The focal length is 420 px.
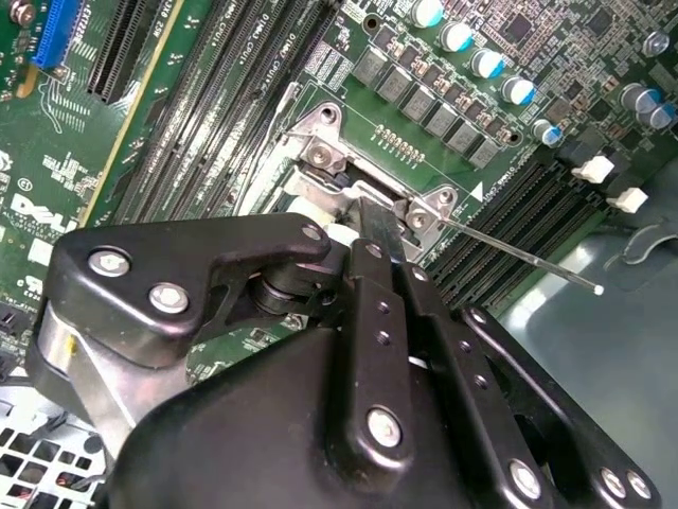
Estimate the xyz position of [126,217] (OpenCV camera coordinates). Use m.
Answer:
(-0.082, -0.013, 0.164)

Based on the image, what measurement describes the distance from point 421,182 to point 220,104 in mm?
79

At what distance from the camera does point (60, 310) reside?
67 mm

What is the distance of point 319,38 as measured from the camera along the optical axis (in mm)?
137

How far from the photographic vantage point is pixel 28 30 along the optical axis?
0.390 ft

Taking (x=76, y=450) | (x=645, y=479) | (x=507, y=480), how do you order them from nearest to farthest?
1. (x=507, y=480)
2. (x=645, y=479)
3. (x=76, y=450)

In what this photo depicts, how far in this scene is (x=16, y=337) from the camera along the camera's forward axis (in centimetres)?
20.0

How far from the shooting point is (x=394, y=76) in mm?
137

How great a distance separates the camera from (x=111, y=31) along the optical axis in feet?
0.412

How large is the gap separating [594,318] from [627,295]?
0.015m

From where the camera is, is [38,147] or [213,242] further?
[38,147]

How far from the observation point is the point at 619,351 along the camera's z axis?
148 millimetres

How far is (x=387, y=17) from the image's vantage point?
134mm

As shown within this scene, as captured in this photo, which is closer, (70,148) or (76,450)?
(70,148)

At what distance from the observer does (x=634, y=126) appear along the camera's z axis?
15.4 centimetres

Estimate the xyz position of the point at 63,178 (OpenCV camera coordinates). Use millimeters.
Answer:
(-105, -28, 159)

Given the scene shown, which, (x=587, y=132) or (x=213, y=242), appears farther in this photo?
(x=587, y=132)

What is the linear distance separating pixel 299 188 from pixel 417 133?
0.048 meters

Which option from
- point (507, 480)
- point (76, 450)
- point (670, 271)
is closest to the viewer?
point (507, 480)

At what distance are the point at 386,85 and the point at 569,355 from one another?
12.4 centimetres

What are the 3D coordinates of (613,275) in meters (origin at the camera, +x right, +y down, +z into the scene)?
(0.109, 0.009, 0.165)

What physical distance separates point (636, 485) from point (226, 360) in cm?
17.2

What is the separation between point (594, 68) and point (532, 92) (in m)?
0.026
